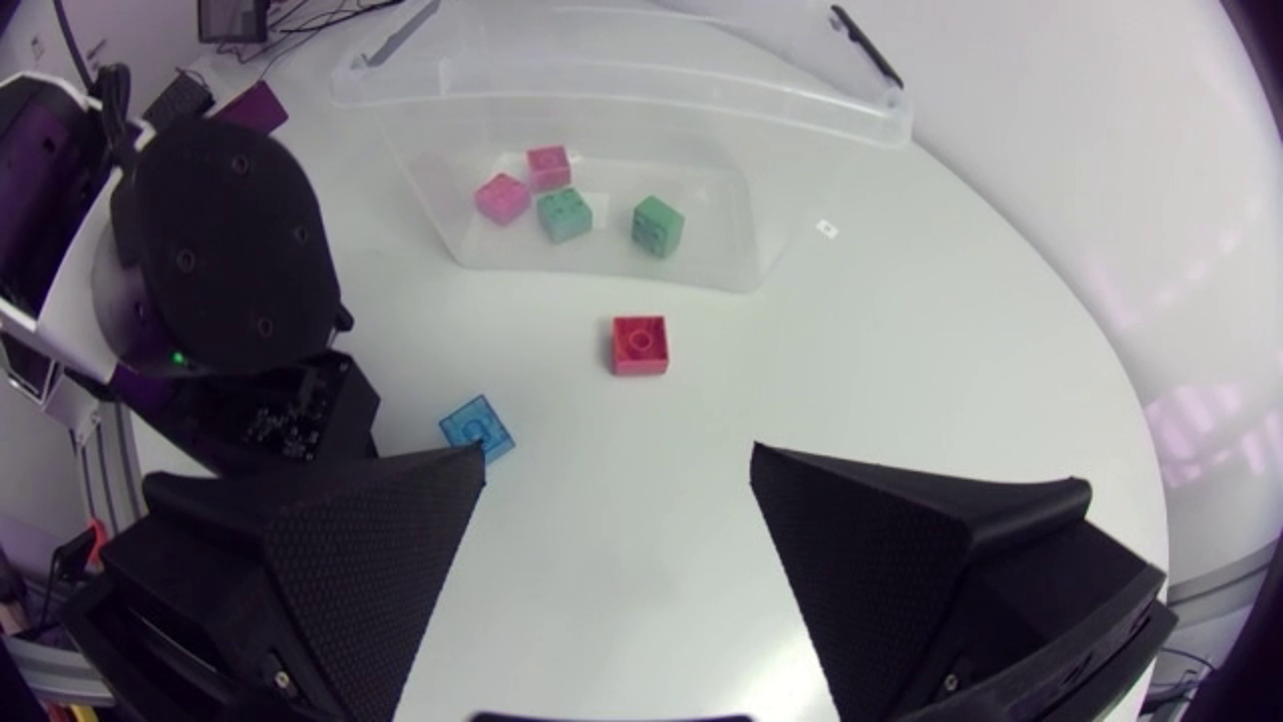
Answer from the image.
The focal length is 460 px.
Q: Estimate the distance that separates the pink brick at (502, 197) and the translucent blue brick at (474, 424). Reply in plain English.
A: Taking depth into account, the pink brick at (502, 197) and the translucent blue brick at (474, 424) are 13.1 centimeters apart.
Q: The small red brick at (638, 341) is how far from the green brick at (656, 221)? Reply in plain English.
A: In the real scene, the green brick at (656, 221) and the small red brick at (638, 341) are separated by 7.5 centimeters, point to point.
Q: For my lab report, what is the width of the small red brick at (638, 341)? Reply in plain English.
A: The true width of the small red brick at (638, 341) is 3.3 centimeters.
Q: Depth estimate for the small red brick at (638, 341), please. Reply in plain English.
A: The depth at the small red brick at (638, 341) is 28.3 centimeters.
